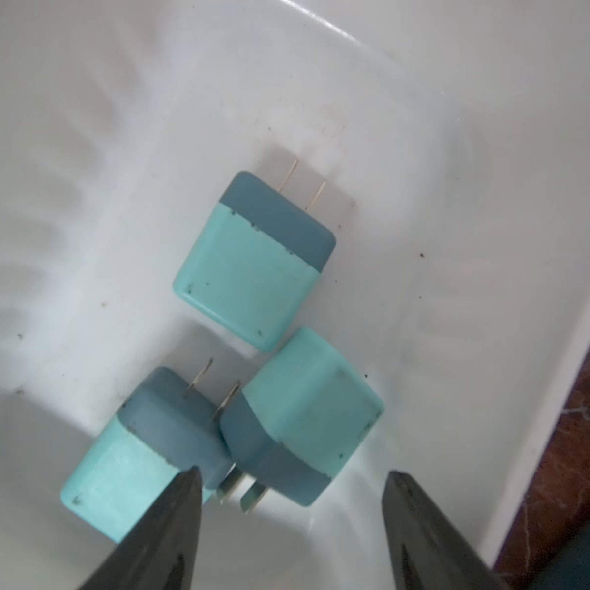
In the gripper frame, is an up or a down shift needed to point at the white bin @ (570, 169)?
up
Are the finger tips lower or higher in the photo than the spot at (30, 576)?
higher
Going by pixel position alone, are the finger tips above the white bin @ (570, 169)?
no
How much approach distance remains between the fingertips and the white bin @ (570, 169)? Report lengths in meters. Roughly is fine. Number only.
0.05
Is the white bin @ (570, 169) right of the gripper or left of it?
right
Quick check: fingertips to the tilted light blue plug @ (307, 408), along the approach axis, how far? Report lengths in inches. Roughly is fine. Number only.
1
